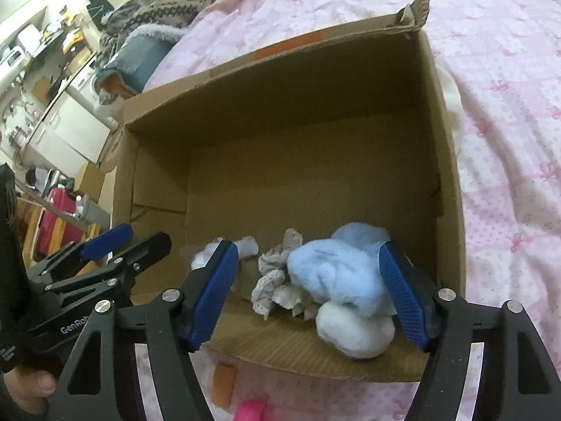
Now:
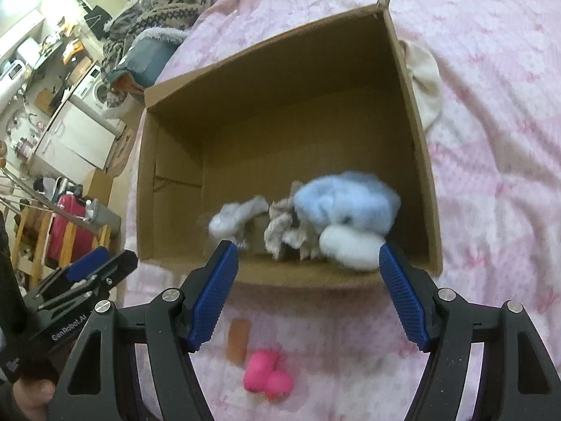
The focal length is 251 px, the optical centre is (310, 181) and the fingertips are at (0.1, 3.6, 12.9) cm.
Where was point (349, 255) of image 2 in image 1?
[350, 347]
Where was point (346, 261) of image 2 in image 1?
[347, 352]
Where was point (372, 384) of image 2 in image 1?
out of view
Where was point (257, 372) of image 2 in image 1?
out of view
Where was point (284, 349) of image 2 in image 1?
[272, 400]
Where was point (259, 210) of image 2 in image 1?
[248, 253]
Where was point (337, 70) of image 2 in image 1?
[349, 95]
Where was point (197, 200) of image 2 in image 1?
[181, 228]
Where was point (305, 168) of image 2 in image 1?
[302, 210]
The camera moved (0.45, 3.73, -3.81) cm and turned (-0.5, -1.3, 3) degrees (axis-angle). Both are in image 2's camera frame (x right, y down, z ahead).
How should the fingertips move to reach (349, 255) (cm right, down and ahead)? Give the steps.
Same point in image 1: (350, 347)
Lens distortion: too large to triangulate
Depth ≈ 14.8 cm
Right of the camera ≈ 2.4 cm
Down from the camera ≈ 4.5 cm
Offset = (right, down, depth) − fingertips = (2.4, 4.5, 14.8) − (0.1, 3.6, 12.9) = (2.3, 0.9, 1.9) cm
Between the fingers? no
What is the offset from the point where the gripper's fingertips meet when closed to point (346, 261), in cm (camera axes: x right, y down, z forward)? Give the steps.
Same point in image 1: (347, 352)
Lens distortion: too large to triangulate
Depth ≈ 14.8 cm
Right of the camera ≈ 2.2 cm
Down from the camera ≈ 4.9 cm
Offset = (right, down, depth) − fingertips = (2.2, 4.9, 14.8) − (0.1, 3.6, 12.9) = (2.1, 1.3, 1.9) cm
Between the fingers? maybe
